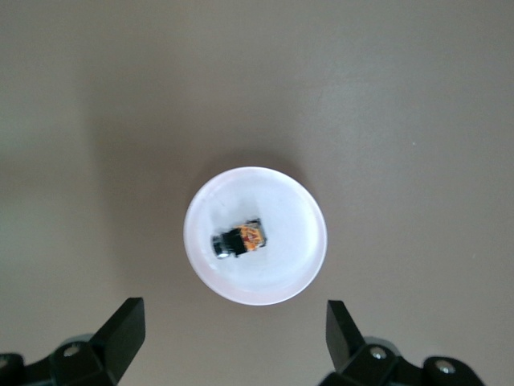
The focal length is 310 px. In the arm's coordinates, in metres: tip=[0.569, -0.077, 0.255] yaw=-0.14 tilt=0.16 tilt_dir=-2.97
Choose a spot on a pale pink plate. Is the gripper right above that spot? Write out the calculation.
Pale pink plate: pixel (266, 201)
Where the gripper would land: (277, 209)
Offset right in the picture ≈ -0.015 m
Offset up in the picture ≈ 0.009 m
Picture right, in the arm's axes = (cos(yaw), sin(yaw)) = (cos(-0.14), sin(-0.14)) = (0.990, -0.140)
Picture up, in the arm's axes = (-sin(yaw), cos(yaw)) = (0.140, 0.990)
Move = offset right × picture right + offset up × picture up = -0.015 × (0.990, -0.140) + 0.009 × (0.140, 0.990) = (-0.014, 0.011) m
Goal = tip + move = (0.569, -0.077) + (-0.014, 0.011) = (0.555, -0.066) m
Length of the move = √((-0.014)² + 0.011²) = 0.018 m
Lined up (within 0.02 m)? 0.018 < 0.02, so yes
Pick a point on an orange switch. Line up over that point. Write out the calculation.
Orange switch: pixel (241, 240)
Where the gripper would land: (277, 209)
Offset right in the picture ≈ -0.044 m
Offset up in the picture ≈ -0.034 m
Picture right, in the arm's axes = (cos(yaw), sin(yaw)) = (cos(-0.14), sin(-0.14)) = (0.990, -0.140)
Picture up, in the arm's axes = (-sin(yaw), cos(yaw)) = (0.140, 0.990)
Move = offset right × picture right + offset up × picture up = -0.044 × (0.990, -0.140) + (-0.034) × (0.140, 0.990) = (-0.048, -0.028) m
Goal = tip + move = (0.569, -0.077) + (-0.048, -0.028) = (0.521, -0.105) m
Length of the move = √((-0.048)² + (-0.028)²) = 0.056 m
Lined up already (within 0.02 m)? 0.056 ≥ 0.02, so no
